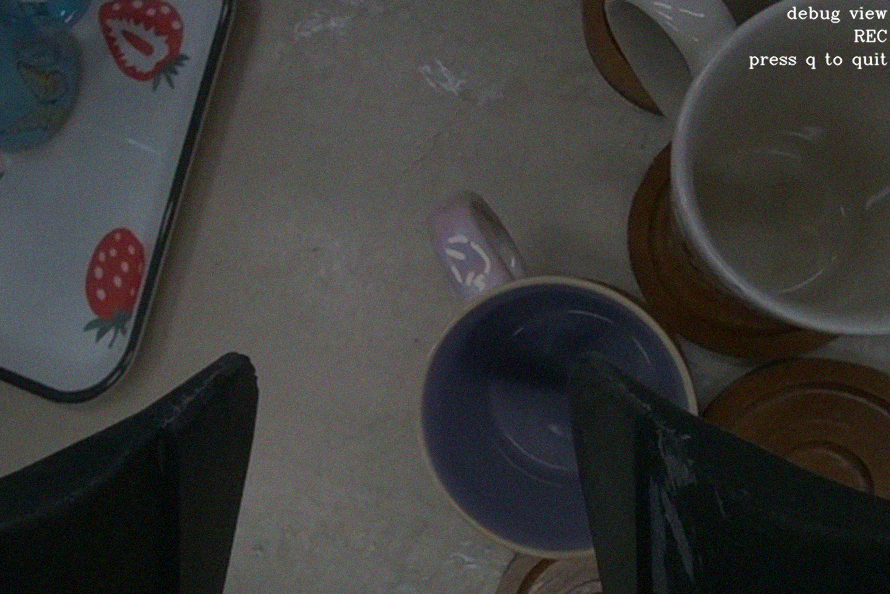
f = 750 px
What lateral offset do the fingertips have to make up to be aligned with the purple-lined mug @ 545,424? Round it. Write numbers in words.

right six centimetres

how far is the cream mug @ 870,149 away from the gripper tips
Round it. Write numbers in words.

twenty-one centimetres

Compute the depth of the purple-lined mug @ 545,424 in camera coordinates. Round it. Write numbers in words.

thirty-three centimetres

